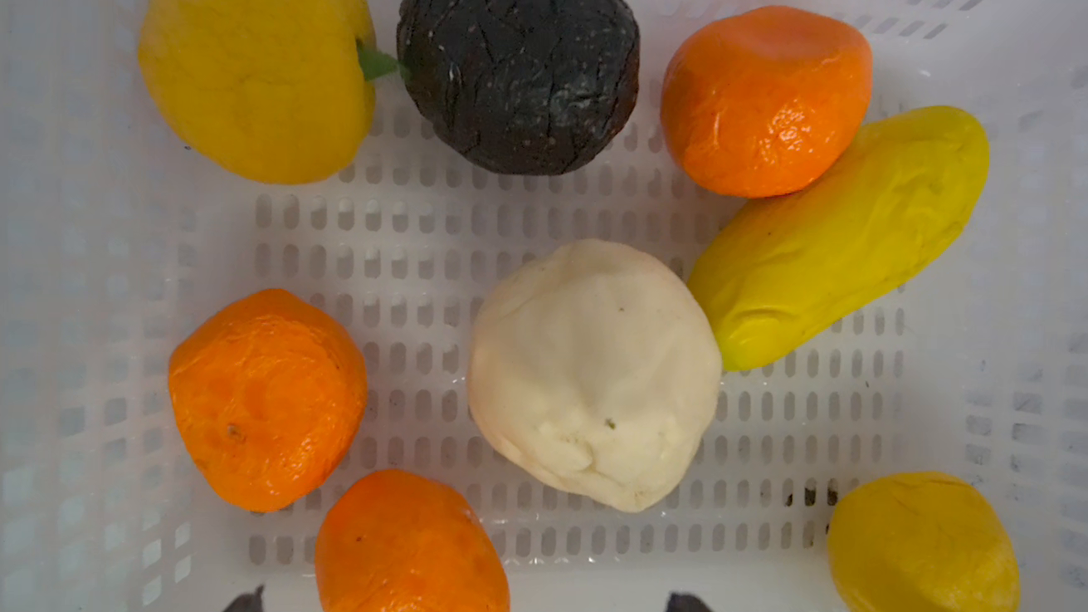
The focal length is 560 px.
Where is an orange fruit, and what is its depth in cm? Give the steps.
Position in the image: (771, 78)
Edges: (753, 197), (777, 6)
Span in pixels = sqrt((777 - 753)^2 + (197 - 6)^2) = 193 px
Actual span ≈ 5.9 cm
Depth = focal length * actual span / span in pixels = 560 * 5.9 / 193 = 17.1 cm
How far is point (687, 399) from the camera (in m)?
0.150
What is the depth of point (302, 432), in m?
0.159
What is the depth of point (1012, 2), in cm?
18.2
